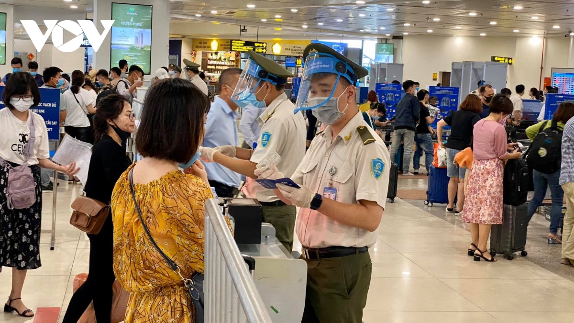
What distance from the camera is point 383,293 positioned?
500 cm

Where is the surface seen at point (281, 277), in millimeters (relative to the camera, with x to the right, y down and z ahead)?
(-18, 411, 2115)

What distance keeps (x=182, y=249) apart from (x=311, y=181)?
2.67 feet

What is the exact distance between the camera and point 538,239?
23.5 ft

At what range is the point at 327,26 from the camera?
2603cm

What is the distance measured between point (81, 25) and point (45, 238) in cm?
1307

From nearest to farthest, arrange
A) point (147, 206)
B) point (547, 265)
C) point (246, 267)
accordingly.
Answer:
point (246, 267), point (147, 206), point (547, 265)

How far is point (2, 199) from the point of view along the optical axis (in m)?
3.94

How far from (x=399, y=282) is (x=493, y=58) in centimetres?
1968

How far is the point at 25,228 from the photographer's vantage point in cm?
409

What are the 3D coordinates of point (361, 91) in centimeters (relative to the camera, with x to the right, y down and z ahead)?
(238, -225, 1906)

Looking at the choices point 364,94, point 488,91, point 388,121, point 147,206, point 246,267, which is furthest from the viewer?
point 364,94

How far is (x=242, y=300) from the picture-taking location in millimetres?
1098

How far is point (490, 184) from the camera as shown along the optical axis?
604cm

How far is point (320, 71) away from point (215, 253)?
1.14m

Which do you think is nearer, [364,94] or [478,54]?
[364,94]

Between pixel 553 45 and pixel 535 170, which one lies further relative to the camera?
pixel 553 45

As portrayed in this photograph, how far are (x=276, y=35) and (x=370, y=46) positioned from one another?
17.3 feet

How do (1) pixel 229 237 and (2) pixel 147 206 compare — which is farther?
(2) pixel 147 206

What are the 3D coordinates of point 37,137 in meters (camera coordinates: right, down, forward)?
(-1.74, -0.17, 4.14)

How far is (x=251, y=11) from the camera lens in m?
21.0

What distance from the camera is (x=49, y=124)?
20.6 feet

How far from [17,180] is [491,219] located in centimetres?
440
